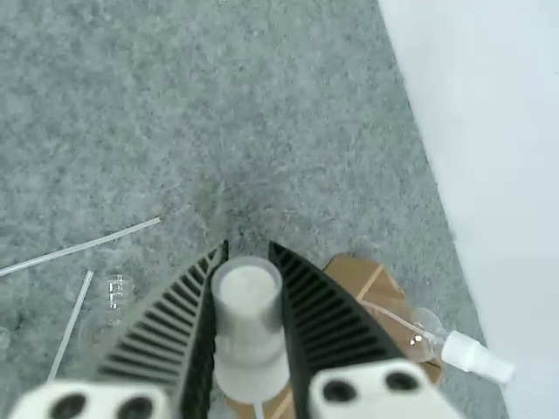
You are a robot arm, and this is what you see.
Given 20 in, is pixel column 193, row 209 nearer the camera than that? -> yes
Tell me the distance from the viewpoint to the capped bottle near column 445, row 348. Give it in inches. -> Somewhere near 9.3 in.
Checking: how far is pixel column 0, row 264 from my camera right now? Give it in inches. -> Somewhere near 8.1 in.
How far from the camera would you say pixel column 479, row 39 is? Give it in inches. -> It's roughly 13.6 in from the lens.
Can you tell how far pixel column 316, row 356 is from the camera? Give it in inches. -> 3.4 in or so.
How far back from the lens is pixel column 304, row 156? Give it in inches. -> Somewhere near 11.9 in.
Work out how far pixel column 10, row 133 is from the camera's viewpoint. Give it in inches. -> Pixel column 10, row 133 sits about 8.0 in away.
